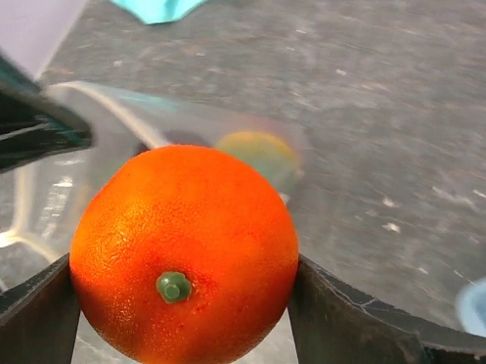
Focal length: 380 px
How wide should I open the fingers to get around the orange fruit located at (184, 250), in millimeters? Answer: 69
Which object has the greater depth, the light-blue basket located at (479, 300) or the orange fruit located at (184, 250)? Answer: light-blue basket
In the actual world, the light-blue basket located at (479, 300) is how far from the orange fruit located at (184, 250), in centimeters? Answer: 31.0
